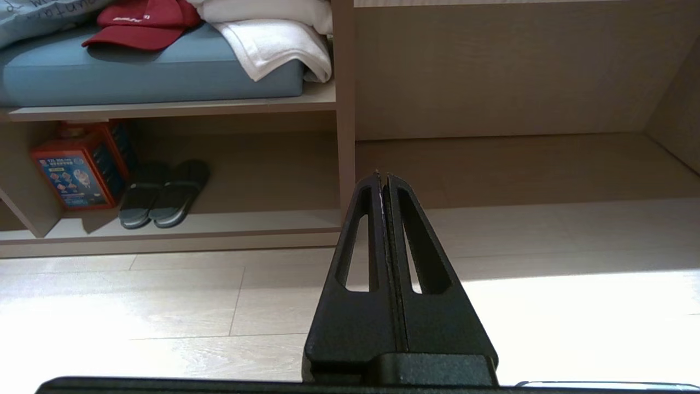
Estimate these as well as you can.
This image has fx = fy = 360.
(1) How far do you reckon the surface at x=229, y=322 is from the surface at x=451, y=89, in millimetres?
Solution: 1017 millimetres.
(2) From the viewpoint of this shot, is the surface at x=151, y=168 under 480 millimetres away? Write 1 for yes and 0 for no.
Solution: 0
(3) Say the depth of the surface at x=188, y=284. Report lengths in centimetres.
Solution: 90.0 centimetres.
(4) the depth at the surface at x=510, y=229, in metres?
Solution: 1.017 metres.
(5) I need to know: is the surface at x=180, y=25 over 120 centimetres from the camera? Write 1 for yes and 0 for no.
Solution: 0
